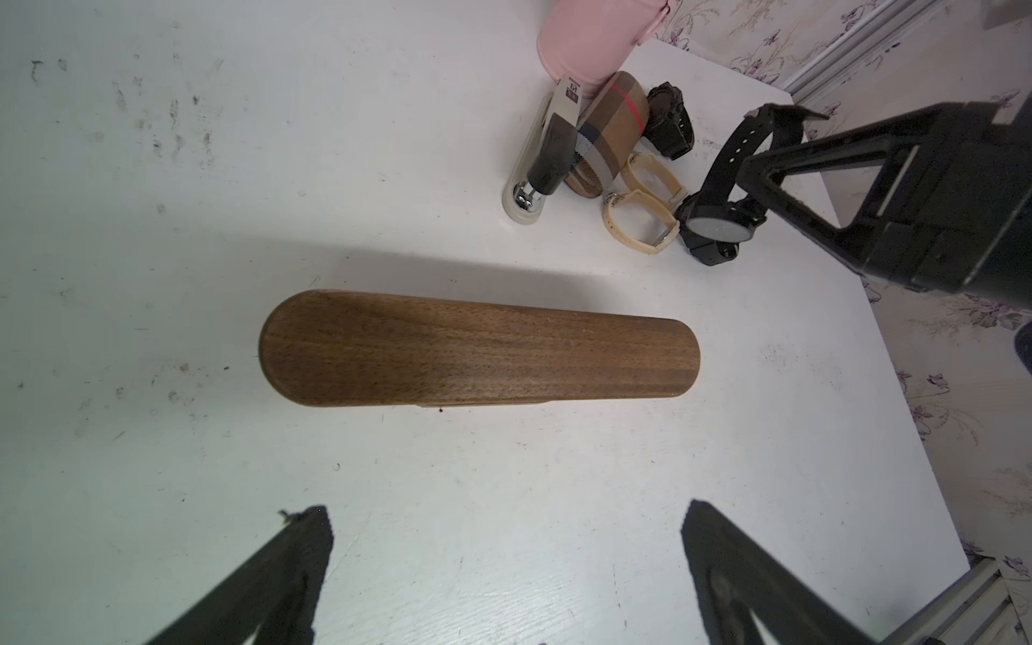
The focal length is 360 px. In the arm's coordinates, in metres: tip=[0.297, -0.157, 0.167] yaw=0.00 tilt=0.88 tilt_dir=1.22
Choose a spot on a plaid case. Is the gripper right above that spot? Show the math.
Plaid case: pixel (614, 119)
Going straight down, the gripper lands at: (414, 483)
Offset right in the image ≈ 0.157 m
Offset up in the image ≈ 0.304 m
Image right, in the arm's axes = (cos(yaw), sin(yaw)) = (cos(0.00), sin(0.00)) = (1.000, 0.000)
Image up, in the arm's axes = (-sin(yaw), cos(yaw)) = (0.000, 1.000)
Move = offset right × image right + offset up × image up = 0.157 × (1.000, 0.000) + 0.304 × (0.000, 1.000) = (0.157, 0.304) m
New position = tip + move = (0.297, -0.157) + (0.157, 0.304) = (0.454, 0.147) m
Length of the move = √(0.157² + 0.304²) = 0.342 m
Lined up (within 0.02 m)? 0.342 ≥ 0.02, so no
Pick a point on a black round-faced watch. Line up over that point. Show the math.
Black round-faced watch: pixel (668, 128)
Going straight down, the gripper lands at: (414, 483)
Offset right in the image ≈ 0.235 m
Offset up in the image ≈ 0.329 m
Image right, in the arm's axes = (cos(yaw), sin(yaw)) = (cos(0.00), sin(0.00)) = (1.000, 0.000)
Image up, in the arm's axes = (-sin(yaw), cos(yaw)) = (0.000, 1.000)
Move = offset right × image right + offset up × image up = 0.235 × (1.000, 0.000) + 0.329 × (0.000, 1.000) = (0.235, 0.329) m
New position = tip + move = (0.297, -0.157) + (0.235, 0.329) = (0.532, 0.172) m
Length of the move = √(0.235² + 0.329²) = 0.404 m
Lined up to begin with (within 0.02 m)? 0.404 ≥ 0.02, so no
